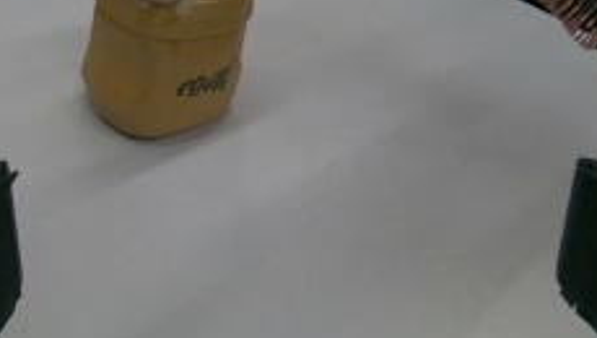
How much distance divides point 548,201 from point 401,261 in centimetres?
11.5

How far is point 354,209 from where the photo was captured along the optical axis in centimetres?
29.0

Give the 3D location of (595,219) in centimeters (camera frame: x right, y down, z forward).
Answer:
(4.3, 0.7, 8.8)

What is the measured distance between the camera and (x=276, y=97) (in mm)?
347

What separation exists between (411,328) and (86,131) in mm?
181

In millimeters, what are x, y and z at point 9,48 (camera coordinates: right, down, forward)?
(-173, -72, 315)

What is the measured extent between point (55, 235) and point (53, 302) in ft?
0.109

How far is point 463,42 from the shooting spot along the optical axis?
470 millimetres

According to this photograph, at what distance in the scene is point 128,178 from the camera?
26.4 cm

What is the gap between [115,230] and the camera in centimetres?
23.9

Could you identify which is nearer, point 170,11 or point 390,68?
point 170,11

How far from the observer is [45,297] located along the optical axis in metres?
0.207

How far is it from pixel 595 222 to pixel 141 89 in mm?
217

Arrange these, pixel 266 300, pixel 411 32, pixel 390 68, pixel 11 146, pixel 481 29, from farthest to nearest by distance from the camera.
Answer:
pixel 481 29 → pixel 411 32 → pixel 390 68 → pixel 11 146 → pixel 266 300

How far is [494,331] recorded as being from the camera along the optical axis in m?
0.255

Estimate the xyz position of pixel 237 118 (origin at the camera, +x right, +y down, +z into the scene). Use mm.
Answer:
(-36, -29, 322)

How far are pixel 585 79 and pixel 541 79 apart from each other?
0.044 metres

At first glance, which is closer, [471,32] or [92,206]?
[92,206]

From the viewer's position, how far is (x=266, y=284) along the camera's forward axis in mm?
241

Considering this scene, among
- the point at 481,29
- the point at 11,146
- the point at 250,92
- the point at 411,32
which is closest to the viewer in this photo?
the point at 11,146

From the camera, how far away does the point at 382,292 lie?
0.255 metres

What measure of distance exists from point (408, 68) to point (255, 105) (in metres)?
0.137

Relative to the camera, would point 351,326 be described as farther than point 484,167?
No
